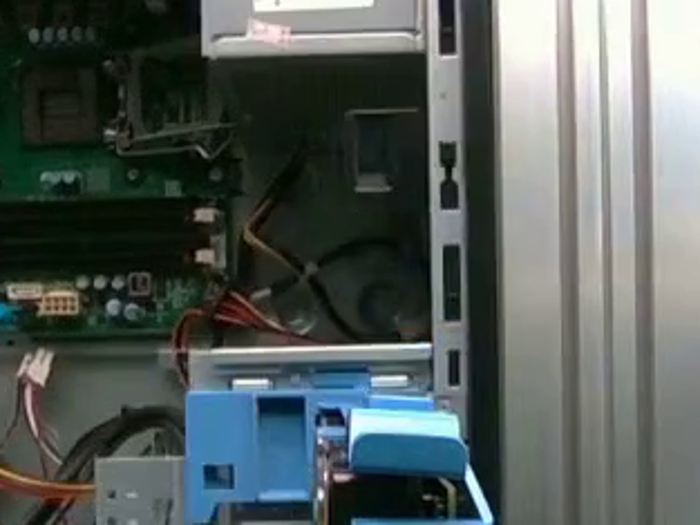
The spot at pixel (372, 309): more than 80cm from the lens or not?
no
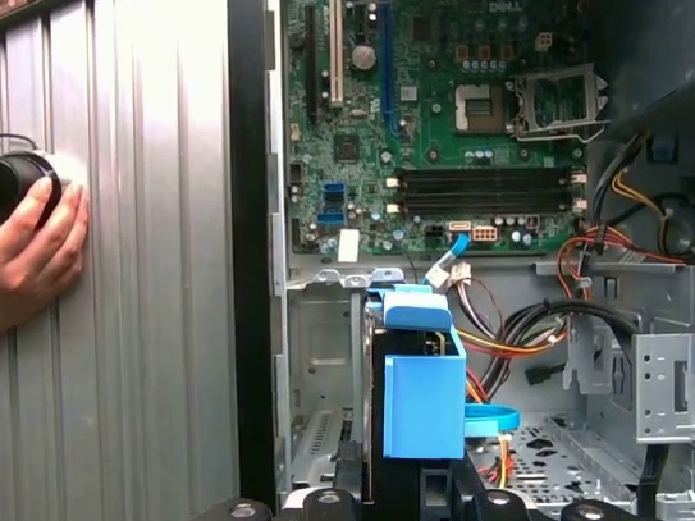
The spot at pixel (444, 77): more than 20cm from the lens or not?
yes
